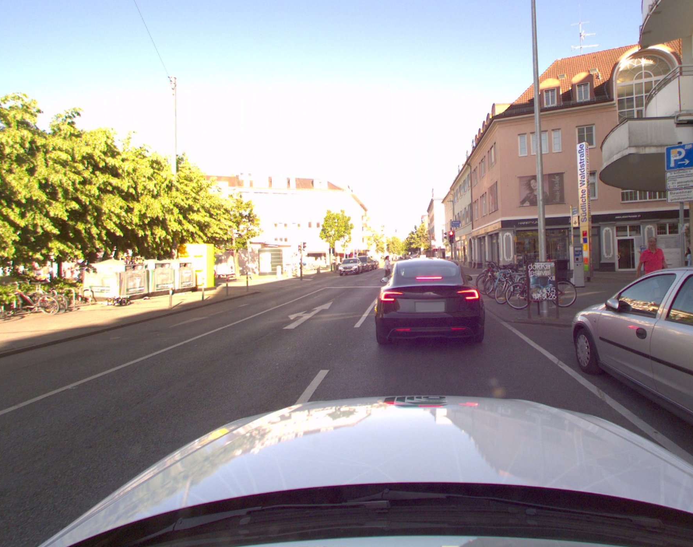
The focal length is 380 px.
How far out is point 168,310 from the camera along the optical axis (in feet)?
45.9

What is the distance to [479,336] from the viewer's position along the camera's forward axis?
20.1 ft

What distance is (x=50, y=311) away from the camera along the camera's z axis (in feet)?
44.9

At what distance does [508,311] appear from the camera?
914 cm

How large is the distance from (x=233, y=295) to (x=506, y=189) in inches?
753

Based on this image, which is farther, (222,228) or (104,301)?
(222,228)

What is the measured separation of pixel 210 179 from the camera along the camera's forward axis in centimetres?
2260

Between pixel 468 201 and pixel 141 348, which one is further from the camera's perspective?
pixel 468 201

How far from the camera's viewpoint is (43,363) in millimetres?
7372

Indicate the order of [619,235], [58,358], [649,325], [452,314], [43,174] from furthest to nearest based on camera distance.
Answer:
[619,235] > [43,174] > [58,358] > [452,314] > [649,325]

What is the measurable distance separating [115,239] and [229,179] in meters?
69.7

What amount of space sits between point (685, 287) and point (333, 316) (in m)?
7.86

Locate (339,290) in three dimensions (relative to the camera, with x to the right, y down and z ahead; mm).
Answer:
(-135, 748, 17443)

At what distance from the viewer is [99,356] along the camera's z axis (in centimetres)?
749

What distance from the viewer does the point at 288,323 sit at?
30.1ft

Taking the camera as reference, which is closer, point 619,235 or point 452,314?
point 452,314

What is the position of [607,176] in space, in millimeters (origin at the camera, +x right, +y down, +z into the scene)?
(7950, -2913, 10170)

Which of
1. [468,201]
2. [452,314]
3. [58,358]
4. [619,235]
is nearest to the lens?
[452,314]

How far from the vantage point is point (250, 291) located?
20.1 meters

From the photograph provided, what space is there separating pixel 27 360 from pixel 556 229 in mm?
26228

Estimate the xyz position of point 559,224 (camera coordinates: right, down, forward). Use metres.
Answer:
(14.65, -3.30, 23.60)

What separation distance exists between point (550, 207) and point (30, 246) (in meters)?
26.4

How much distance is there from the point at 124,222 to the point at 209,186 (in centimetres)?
693
